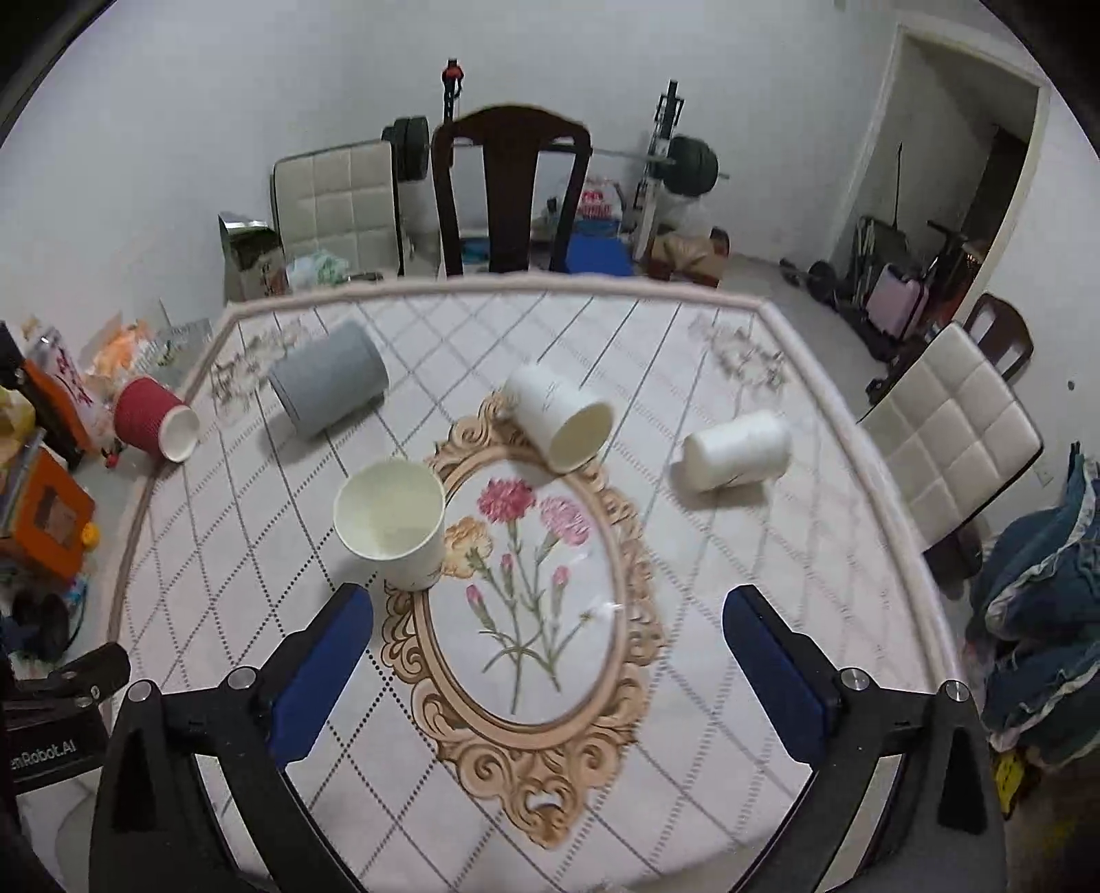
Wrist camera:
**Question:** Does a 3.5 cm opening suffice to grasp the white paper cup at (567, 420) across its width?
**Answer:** No

